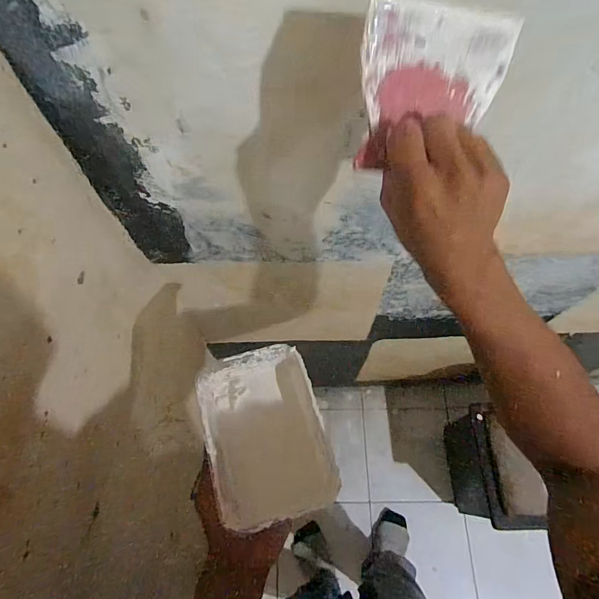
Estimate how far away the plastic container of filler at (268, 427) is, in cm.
42.6
